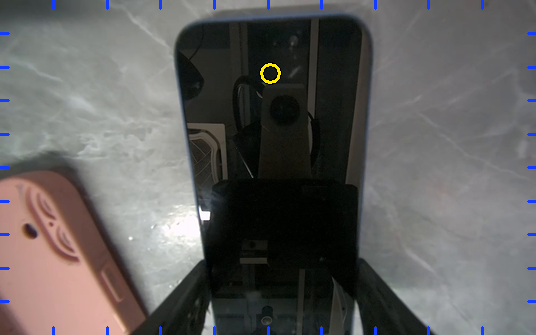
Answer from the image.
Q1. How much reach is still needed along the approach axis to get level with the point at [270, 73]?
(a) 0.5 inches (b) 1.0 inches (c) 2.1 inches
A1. (b) 1.0 inches

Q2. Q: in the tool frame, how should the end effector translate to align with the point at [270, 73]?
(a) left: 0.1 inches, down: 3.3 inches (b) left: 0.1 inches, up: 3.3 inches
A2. (b) left: 0.1 inches, up: 3.3 inches

